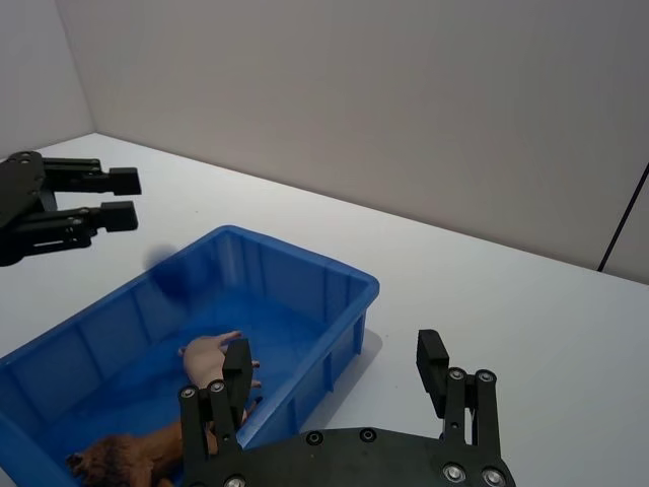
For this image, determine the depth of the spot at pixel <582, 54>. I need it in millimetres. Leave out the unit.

382

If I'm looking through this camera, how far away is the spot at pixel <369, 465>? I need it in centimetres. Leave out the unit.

11

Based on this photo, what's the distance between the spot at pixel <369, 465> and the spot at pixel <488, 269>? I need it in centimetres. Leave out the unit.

40

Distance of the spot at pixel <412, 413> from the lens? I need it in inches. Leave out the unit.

12

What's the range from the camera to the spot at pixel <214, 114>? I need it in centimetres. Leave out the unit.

68

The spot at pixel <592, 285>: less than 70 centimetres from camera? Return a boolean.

true

